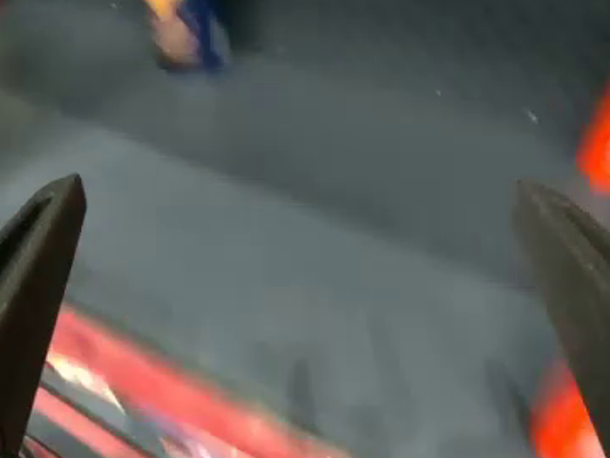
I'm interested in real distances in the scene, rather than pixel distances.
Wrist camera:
Q1. dist the point at x=116, y=204 to the point at x=229, y=433?
A1. 6.9 in

Q2. Depth to the point at x=116, y=204, please.
A2. 15.2 in

Q3. How far is the point at x=327, y=358 from where the picture was taken?
A3. 12.4 in

Q4. Depth to the point at x=100, y=277, please.
A4. 13.8 in

Q5. does the point at x=219, y=195 sit further than 30 in away from the lens
Yes or no?
A5. No

Q6. What's the range from the camera to the point at x=183, y=33?
A6. 17.7 in

Q7. distance the point at x=219, y=195 and the point at x=183, y=33
A7. 6.2 in

Q8. I'd like the distance from the camera to the point at x=229, y=433.
A8. 12.4 in

